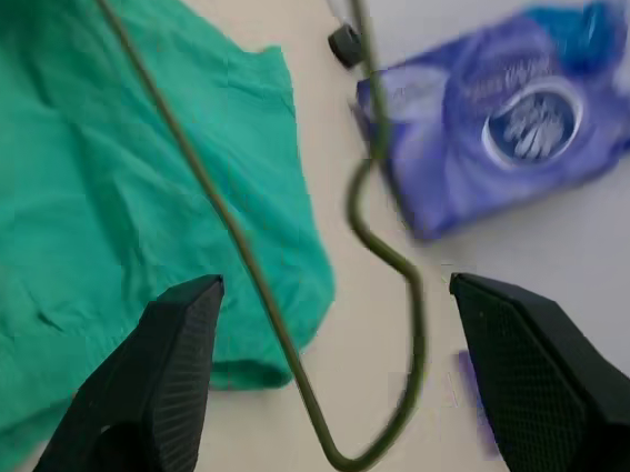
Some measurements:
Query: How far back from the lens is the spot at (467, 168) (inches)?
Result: 23.2
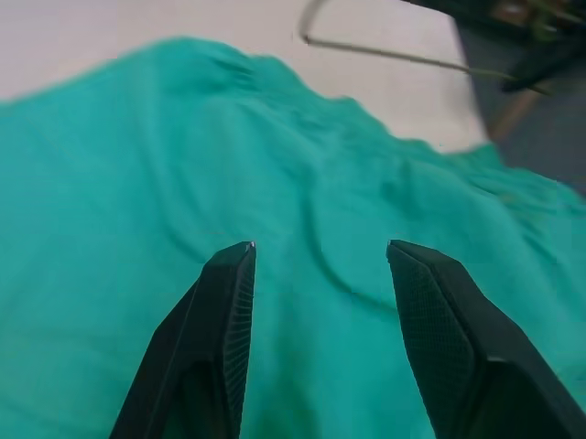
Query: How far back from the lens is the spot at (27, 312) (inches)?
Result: 6.1
